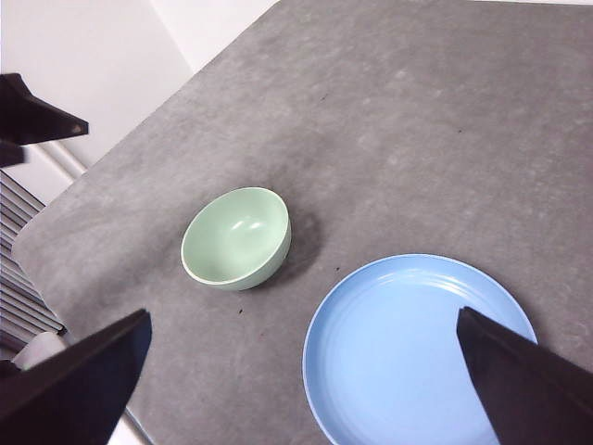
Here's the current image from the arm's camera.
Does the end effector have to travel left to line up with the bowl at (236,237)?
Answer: yes
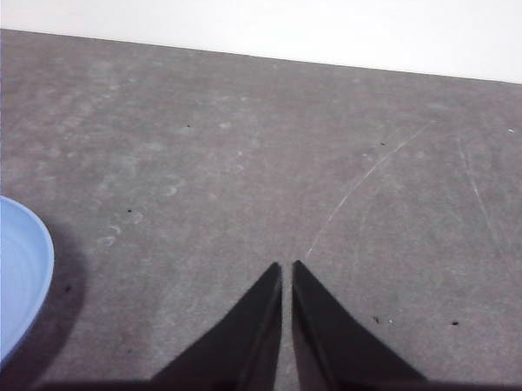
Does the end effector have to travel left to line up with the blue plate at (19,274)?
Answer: yes
